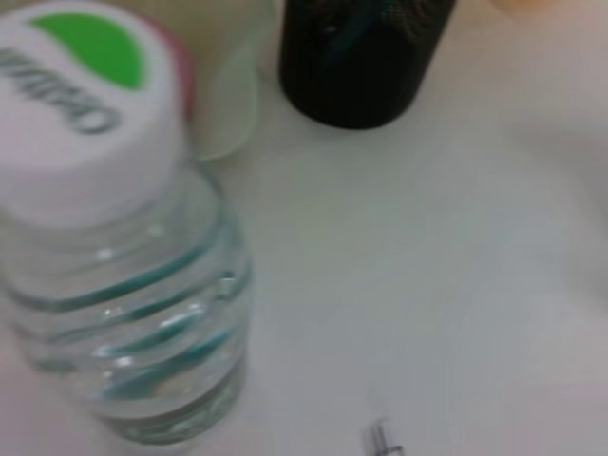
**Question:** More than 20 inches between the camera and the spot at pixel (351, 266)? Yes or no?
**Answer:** no

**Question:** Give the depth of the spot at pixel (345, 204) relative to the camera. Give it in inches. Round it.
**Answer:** 11 inches

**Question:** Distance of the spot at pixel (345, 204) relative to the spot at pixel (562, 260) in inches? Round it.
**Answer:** 4 inches

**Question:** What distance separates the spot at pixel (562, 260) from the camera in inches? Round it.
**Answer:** 11 inches

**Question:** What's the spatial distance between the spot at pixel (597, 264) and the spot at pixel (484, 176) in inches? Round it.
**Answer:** 3 inches

